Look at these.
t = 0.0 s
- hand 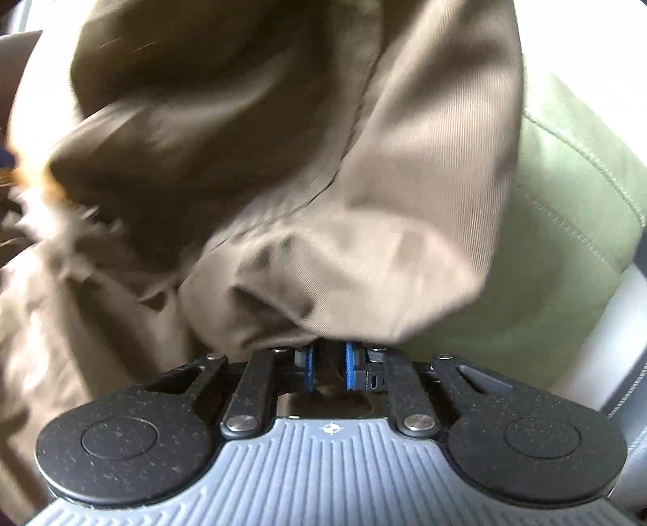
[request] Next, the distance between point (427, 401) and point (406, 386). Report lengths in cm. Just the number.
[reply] 0.8
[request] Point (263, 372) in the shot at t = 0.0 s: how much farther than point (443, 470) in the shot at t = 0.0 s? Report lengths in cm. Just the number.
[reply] 3.7
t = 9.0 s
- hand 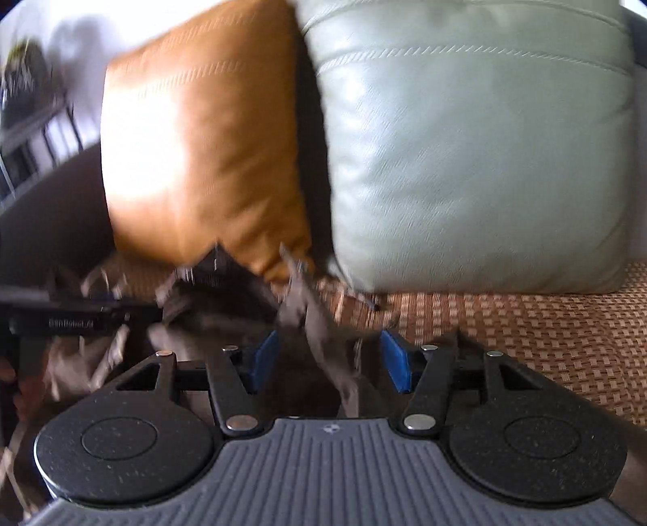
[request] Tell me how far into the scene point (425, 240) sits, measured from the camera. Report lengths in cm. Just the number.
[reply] 29.5
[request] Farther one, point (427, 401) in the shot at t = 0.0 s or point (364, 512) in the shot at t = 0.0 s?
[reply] point (427, 401) in the shot at t = 0.0 s
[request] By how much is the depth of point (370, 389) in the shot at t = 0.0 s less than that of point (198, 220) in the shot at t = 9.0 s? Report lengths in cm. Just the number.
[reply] 26.6
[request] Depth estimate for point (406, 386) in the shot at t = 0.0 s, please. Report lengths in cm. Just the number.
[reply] 7.2
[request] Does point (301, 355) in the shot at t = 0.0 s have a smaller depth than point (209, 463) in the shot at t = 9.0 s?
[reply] no
